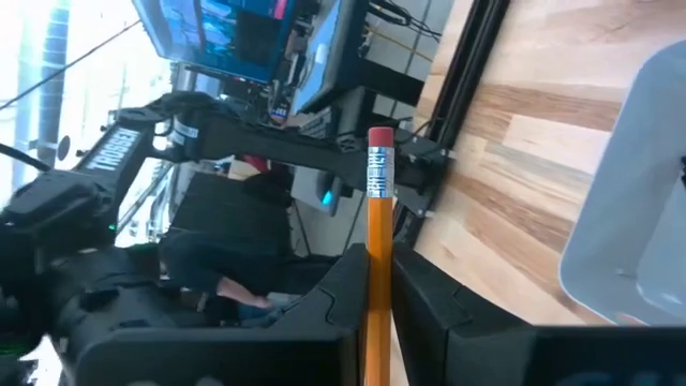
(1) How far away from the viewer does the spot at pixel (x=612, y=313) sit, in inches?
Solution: 9.8 in.
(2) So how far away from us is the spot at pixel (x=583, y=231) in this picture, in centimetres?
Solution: 27.3 cm.
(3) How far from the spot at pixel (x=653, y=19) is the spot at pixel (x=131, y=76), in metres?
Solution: 4.436 m.
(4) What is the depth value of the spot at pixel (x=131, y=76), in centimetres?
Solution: 374.5 cm.
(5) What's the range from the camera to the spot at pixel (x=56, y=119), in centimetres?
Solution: 319.5 cm.
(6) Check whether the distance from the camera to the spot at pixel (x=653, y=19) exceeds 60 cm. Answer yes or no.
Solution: No.
